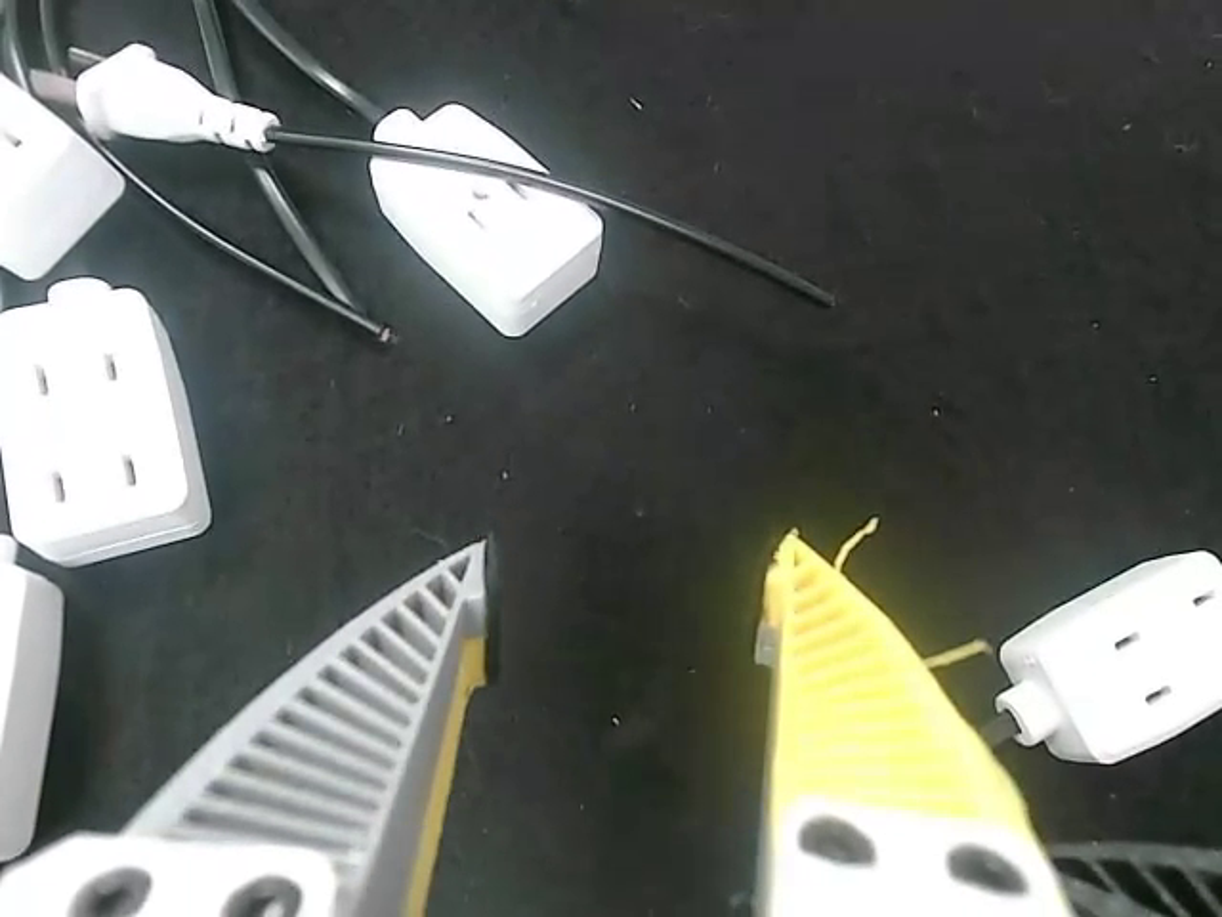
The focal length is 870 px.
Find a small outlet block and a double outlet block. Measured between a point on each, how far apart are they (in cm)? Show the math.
Small outlet block: at (1117, 650), depth ≈ 17.6 cm
Double outlet block: at (94, 423), depth ≈ 15.9 cm
Difference in the image plane ≈ 20.2 cm
Depth difference = 17.6 − 15.9 = 1.7 cm
Total distance = √(difference in the image plane² + depth difference²) = √(20.2² + 1.7²) = 20.3 cm
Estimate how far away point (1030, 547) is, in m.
0.199
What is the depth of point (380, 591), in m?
0.176
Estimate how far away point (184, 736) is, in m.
0.163
